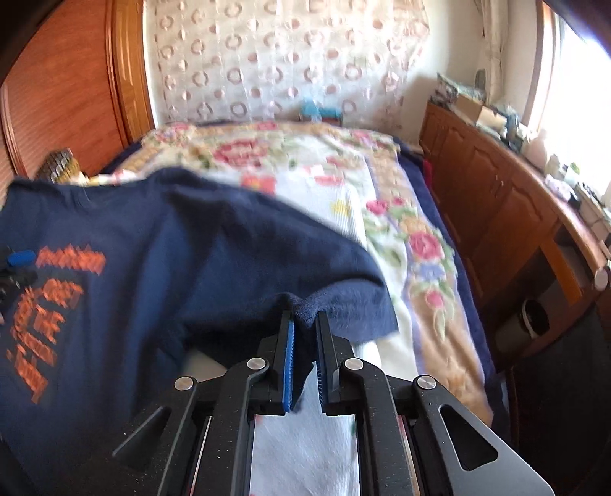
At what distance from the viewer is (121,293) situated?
0.584ft

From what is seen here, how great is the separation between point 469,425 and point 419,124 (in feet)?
7.24

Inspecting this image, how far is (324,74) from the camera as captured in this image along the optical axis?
1.48 meters

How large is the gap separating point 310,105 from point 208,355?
1989 mm

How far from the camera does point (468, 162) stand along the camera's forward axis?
1103 mm

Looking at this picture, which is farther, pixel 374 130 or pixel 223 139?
pixel 374 130

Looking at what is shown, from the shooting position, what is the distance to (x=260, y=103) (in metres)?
1.70

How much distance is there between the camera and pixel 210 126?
4.083ft

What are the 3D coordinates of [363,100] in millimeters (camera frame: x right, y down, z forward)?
(481, -1290, 1575)

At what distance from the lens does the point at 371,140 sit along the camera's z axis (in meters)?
1.15

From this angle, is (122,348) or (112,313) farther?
(112,313)

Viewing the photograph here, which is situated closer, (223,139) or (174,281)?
(174,281)

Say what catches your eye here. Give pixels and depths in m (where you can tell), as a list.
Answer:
- floral blanket [382,214]: 0.723 m
- wooden wardrobe [57,95]
- shirt [153,267]: 0.191 m
- wooden cabinet [516,214]
- white towel [306,450]

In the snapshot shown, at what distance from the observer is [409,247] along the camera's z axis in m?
0.60

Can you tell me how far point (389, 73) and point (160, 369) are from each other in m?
2.10

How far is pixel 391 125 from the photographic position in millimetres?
1681

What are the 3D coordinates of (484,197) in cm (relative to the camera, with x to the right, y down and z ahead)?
(97.1, -34.9, 99.1)

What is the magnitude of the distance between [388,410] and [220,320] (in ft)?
0.39
